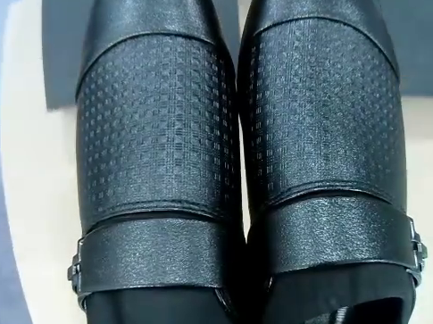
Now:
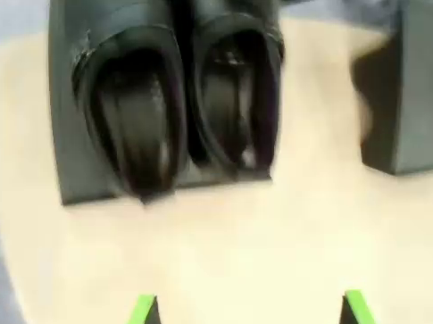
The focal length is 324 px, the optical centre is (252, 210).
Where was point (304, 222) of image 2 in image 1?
hidden
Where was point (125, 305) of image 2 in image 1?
hidden
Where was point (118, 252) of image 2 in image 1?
hidden
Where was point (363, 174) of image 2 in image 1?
hidden
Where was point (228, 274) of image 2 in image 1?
hidden
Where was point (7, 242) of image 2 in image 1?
[4, 161]
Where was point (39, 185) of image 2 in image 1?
[37, 110]
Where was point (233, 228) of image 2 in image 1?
hidden
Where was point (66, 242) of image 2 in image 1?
[52, 160]
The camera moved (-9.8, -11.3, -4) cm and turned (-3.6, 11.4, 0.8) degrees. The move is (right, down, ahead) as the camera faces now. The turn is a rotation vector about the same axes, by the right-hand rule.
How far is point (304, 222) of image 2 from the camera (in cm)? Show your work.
Same point in image 1: hidden, so can't triangulate
Depth ≈ 43.3 cm
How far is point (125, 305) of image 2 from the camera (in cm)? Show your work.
Same point in image 1: hidden, so can't triangulate
Depth ≈ 35.5 cm
